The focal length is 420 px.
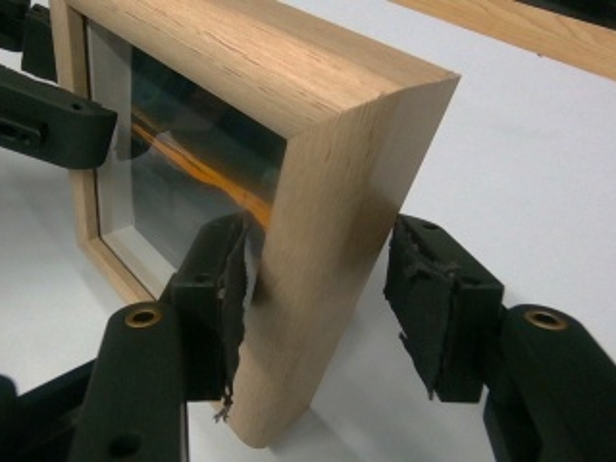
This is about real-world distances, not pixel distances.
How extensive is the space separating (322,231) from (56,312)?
0.511 ft

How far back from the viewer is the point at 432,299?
0.078 m

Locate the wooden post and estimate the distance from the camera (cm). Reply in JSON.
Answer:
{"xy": [330, 222], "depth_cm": 7.0}

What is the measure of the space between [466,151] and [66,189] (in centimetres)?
21.5

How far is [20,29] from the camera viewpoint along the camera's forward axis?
5.80 inches

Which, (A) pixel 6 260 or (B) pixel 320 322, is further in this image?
(A) pixel 6 260

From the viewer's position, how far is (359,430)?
14.6 centimetres

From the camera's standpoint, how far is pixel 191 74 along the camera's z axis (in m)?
0.080

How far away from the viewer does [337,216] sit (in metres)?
0.069

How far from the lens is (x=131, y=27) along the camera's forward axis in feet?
0.295

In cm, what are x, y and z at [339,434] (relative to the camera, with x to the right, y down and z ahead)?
(1.1, 7.0, 14.5)

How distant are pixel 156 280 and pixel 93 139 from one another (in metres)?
0.059

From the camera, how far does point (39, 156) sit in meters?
0.128

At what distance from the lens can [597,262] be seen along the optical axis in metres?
0.183

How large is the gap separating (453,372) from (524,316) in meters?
0.016

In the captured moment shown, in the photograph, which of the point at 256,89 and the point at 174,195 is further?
the point at 174,195

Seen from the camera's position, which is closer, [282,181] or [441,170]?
[282,181]

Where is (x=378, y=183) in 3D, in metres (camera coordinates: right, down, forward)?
(0.012, -0.008, 0.071)
